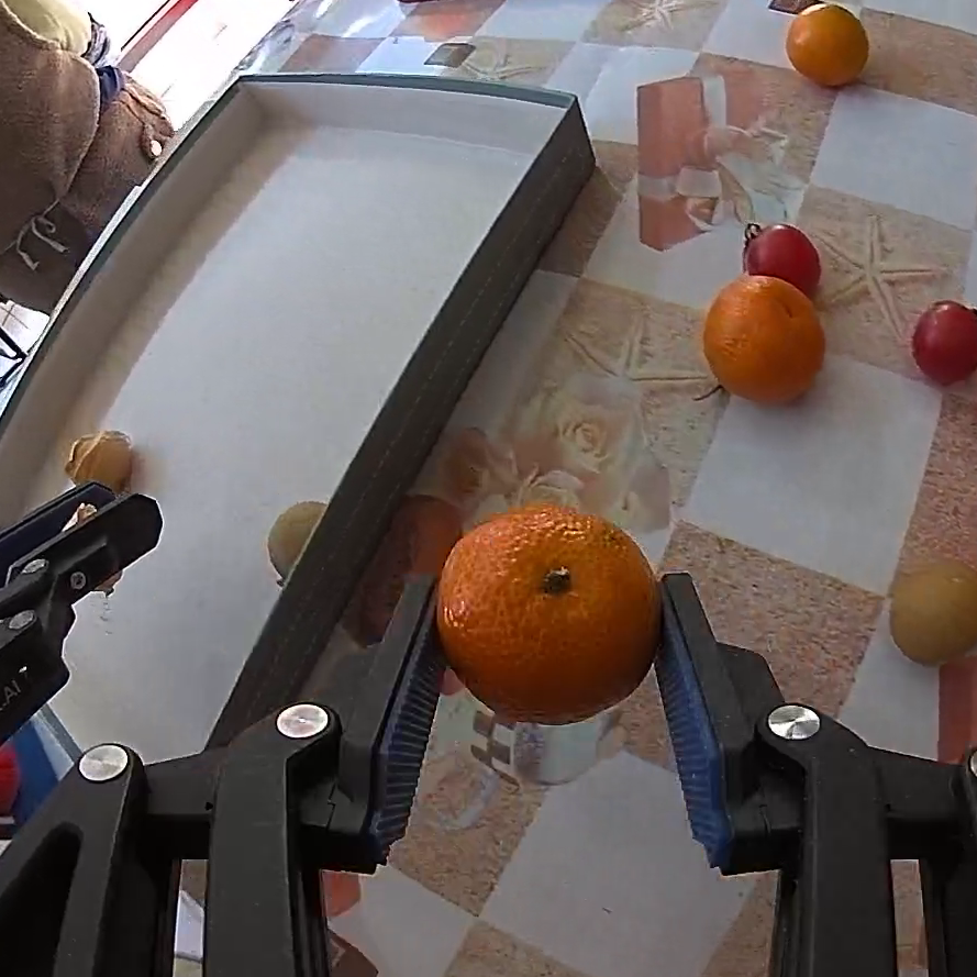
Prompt: Would you mind estimating how wide the mandarin is (inches)?
Response: 1.4 in.

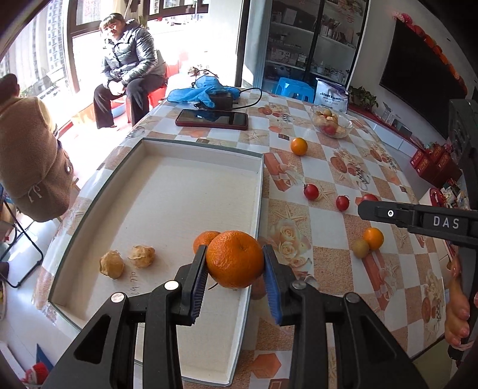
Prompt: Would you mind estimating how wide the tangerine is?
A: 1.3 in
B: 2.4 in
Response: A

